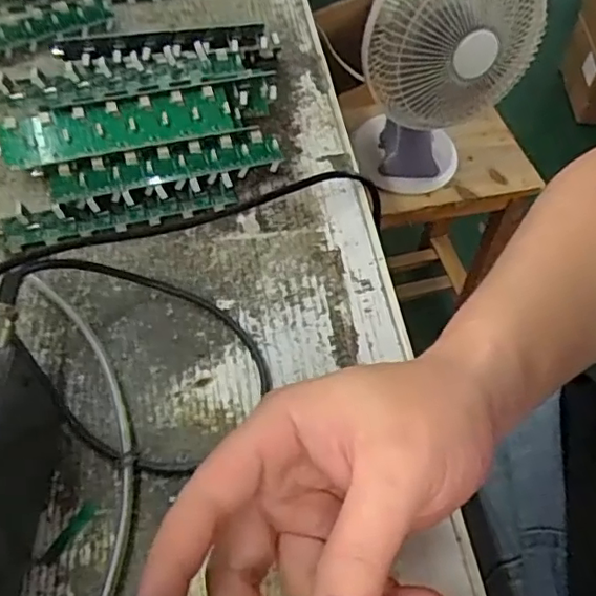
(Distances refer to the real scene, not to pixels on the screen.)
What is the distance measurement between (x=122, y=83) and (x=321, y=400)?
26.8cm

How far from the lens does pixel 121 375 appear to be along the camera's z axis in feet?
1.079

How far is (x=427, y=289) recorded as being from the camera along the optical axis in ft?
3.634

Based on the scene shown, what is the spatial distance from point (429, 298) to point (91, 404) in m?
0.849

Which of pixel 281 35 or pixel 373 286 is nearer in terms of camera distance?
pixel 373 286

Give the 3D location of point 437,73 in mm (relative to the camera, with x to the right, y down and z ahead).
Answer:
(148, -237, 666)

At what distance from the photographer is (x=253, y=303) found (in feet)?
1.164

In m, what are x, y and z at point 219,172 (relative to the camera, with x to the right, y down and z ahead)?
(-0.047, -0.076, 0.388)

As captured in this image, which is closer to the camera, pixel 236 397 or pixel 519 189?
pixel 236 397

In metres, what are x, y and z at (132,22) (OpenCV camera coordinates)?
(-0.129, -0.215, 0.503)

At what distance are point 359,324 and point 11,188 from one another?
233 mm

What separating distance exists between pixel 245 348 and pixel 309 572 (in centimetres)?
13.7

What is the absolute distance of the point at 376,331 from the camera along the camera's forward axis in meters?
0.346

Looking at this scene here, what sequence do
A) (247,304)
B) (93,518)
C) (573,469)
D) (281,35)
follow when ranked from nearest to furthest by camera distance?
(93,518) → (247,304) → (573,469) → (281,35)

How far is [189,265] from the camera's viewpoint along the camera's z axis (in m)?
0.369

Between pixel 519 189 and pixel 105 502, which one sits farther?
pixel 519 189

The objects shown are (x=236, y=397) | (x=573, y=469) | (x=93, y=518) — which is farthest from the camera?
(x=573, y=469)

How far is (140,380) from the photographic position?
0.328m

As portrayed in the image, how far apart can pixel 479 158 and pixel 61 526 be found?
74.9cm

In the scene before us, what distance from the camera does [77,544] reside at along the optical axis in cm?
28.1

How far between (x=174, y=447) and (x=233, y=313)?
81 mm

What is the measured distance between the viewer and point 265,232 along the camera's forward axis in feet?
1.264

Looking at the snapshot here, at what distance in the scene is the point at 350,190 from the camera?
1.323 feet
